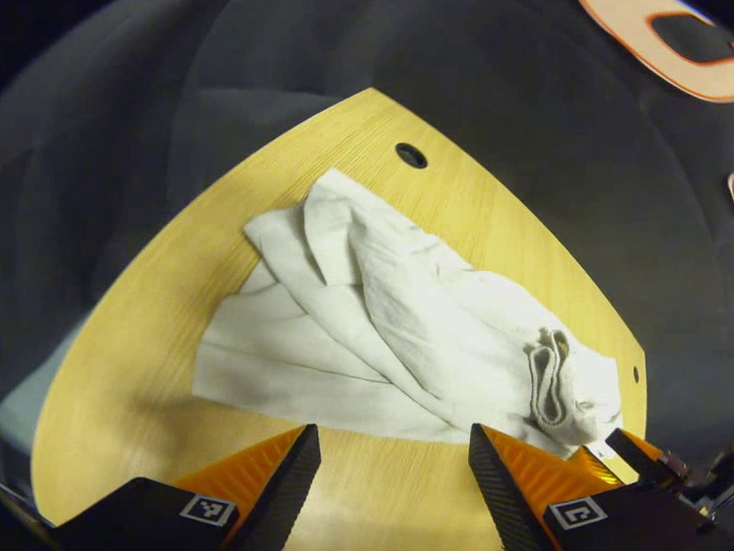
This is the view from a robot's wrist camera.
quick check: pixel (389, 103) or pixel (581, 106) closer to cam? pixel (581, 106)
Depth estimate for pixel (316, 321), please. A rough figure will do. 0.23 m
Pixel (234, 218) further away than pixel (653, 262)? True or false? false
Where along the depth axis is pixel (206, 431), counting from the camera? A rough figure will do. 0.17 m
Quick one: depth of pixel (259, 174)? A rough figure will do. 0.28 m
